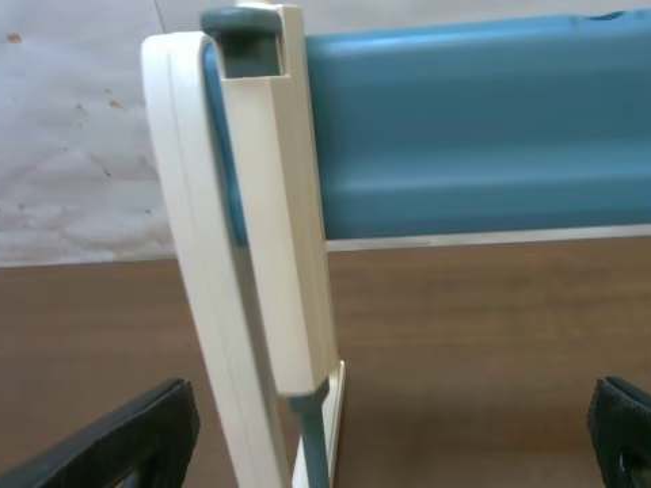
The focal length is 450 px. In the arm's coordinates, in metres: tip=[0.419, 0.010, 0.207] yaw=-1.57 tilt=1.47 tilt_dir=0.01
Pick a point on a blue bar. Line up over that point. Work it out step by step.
Blue bar: at (558, 124)
Where the gripper would land: below the picture
Error right in the picture ≈ 0.057 m
Error up in the picture ≈ 0.085 m
Picture right, in the arm's axes = (cos(yaw), sin(yaw)) = (cos(-1.57), sin(-1.57)) = (0.001, -1.000)
Picture up, in the arm's axes = (-sin(yaw), cos(yaw)) = (1.000, 0.001)
Move = error right × picture right + error up × picture up = 0.057 × (0.001, -1.000) + 0.085 × (1.000, 0.001) = (0.085, -0.057) m
Goal = tip + move = (0.419, 0.010) + (0.085, -0.057) = (0.504, -0.047) m
Distance to move = √(0.085² + (-0.057)²) = 0.102 m
Lined up before the move (within 0.02 m)? 0.102 ≥ 0.02, so no
